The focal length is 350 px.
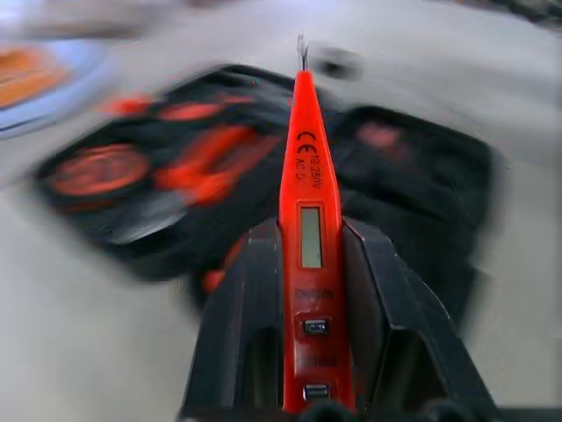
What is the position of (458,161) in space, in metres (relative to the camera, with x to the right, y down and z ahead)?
(0.140, -0.040, 0.270)

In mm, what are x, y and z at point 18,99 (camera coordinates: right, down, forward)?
(-228, -98, 298)

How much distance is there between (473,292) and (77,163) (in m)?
0.268

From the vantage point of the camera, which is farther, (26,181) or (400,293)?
(26,181)

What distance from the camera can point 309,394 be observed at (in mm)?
78

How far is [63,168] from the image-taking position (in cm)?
23.6

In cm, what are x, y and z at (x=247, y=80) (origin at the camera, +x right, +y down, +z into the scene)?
(-3.2, -12.4, 32.6)

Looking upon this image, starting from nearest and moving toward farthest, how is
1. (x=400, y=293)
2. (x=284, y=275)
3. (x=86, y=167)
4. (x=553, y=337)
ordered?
1. (x=400, y=293)
2. (x=284, y=275)
3. (x=553, y=337)
4. (x=86, y=167)

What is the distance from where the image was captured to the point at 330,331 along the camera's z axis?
3.17 inches

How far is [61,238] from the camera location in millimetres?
202

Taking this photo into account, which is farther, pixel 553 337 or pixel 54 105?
pixel 54 105

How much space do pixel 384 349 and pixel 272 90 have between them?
290 millimetres

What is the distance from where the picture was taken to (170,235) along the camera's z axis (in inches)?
7.99

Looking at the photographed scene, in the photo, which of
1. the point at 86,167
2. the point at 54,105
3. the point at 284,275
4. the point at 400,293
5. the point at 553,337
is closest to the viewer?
the point at 400,293

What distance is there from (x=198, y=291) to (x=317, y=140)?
0.111 m

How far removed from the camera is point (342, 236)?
90mm

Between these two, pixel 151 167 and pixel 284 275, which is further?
pixel 151 167

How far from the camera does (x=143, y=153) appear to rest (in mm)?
248

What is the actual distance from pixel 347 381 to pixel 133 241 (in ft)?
0.521

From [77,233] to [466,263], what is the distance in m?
0.233

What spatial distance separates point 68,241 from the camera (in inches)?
7.93

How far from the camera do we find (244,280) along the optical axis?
7.0cm
